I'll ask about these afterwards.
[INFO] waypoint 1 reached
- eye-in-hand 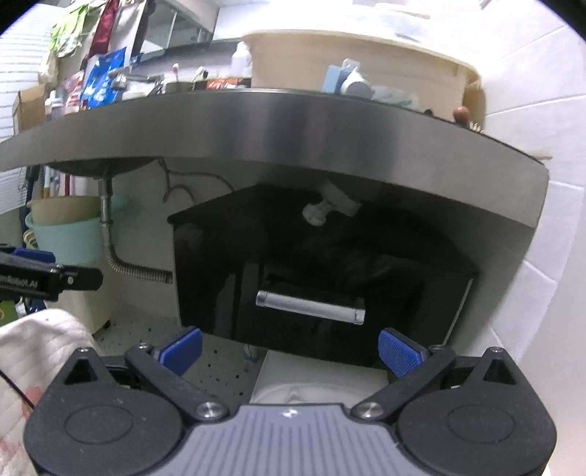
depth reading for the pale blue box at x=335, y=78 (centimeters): 28.4
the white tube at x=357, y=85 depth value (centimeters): 24.5
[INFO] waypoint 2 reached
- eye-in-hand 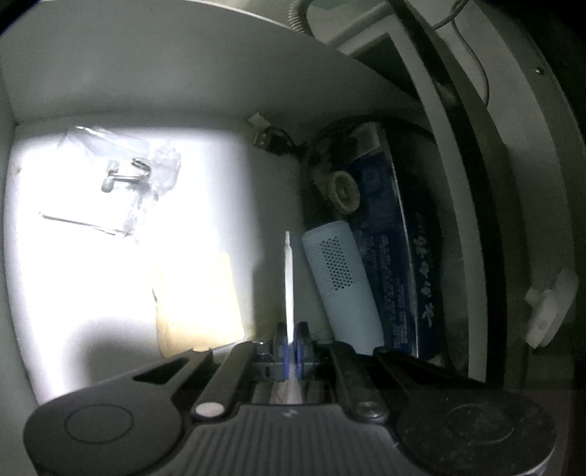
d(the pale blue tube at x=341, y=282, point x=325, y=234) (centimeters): 4.2
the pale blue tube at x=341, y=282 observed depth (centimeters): 22.6
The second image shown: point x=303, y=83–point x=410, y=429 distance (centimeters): 19.6
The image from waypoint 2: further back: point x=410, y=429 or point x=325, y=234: point x=325, y=234
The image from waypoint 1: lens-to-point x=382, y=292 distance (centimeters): 36.3
